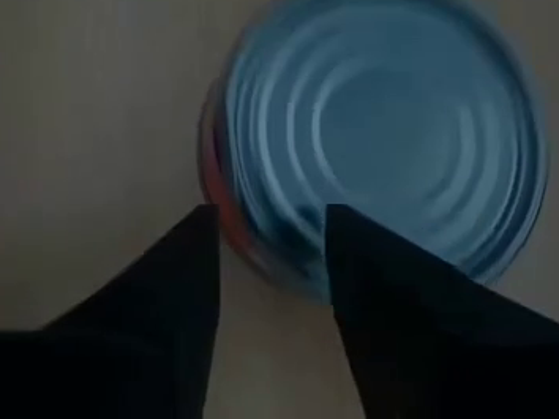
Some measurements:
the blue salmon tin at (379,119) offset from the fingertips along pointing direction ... 1.3 cm.
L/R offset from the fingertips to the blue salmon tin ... Right 2.5 cm.
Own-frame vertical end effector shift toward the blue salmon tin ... Up.
